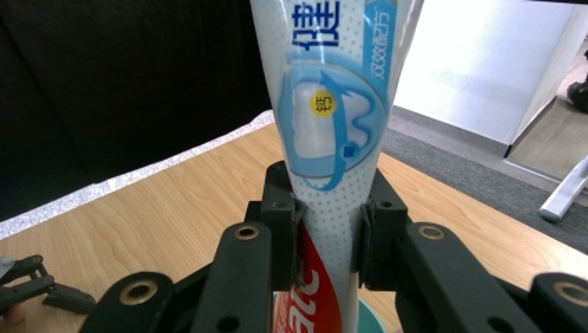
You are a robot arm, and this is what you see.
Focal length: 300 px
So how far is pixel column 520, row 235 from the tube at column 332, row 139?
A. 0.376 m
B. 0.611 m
A
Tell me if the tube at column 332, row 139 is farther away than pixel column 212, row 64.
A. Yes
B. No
B
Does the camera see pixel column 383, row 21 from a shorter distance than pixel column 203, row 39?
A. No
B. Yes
B
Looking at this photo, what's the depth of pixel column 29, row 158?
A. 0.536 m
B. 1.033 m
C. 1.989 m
B
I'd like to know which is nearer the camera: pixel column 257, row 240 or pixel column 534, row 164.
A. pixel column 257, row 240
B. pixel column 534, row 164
A
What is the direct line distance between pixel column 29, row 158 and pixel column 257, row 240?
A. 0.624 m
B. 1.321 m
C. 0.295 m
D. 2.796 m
B
